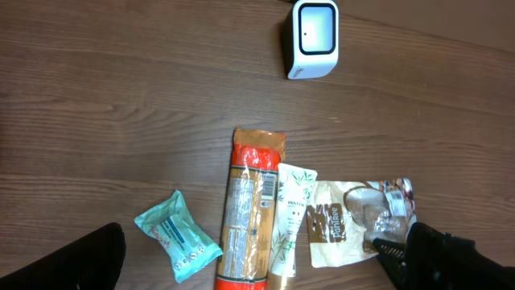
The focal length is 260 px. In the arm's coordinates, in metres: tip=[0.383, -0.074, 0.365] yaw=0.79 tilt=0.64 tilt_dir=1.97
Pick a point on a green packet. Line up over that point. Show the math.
Green packet: at (166, 224)
Going straight down, the gripper lands at: (199, 191)
Offset right in the image ≈ -0.049 m
Offset up in the image ≈ -0.049 m
Image right, in the arm's axes = (cos(yaw), sin(yaw)) = (cos(0.79), sin(0.79)) = (0.704, 0.710)
Image up, in the arm's axes = (-sin(yaw), cos(yaw)) = (-0.710, 0.704)
Move = offset right · image right + offset up · image up = -0.049 · (0.704, 0.710) + (-0.049) · (-0.710, 0.704) = (0.000, -0.069) m
New position = tip + move = (0.383, -0.074) + (0.000, -0.069) = (0.383, -0.143) m
Length of the move = √(0.000² + (-0.069)²) = 0.069 m
Lined up before moving (within 0.02 m)? 0.069 ≥ 0.02, so no
